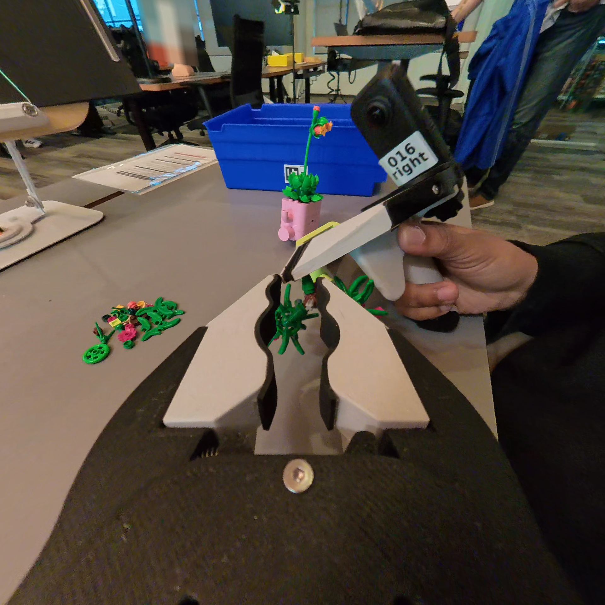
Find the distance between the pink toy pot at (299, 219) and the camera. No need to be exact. 302 mm
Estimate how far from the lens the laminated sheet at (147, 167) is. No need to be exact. 571 mm
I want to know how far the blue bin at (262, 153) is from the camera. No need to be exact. 413 mm
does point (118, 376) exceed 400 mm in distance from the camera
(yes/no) No
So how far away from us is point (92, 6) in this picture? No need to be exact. 308 mm
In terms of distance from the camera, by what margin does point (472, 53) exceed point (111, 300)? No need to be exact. 3544 mm
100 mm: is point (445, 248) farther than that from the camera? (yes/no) Yes
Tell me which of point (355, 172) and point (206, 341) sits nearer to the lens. Point (206, 341)
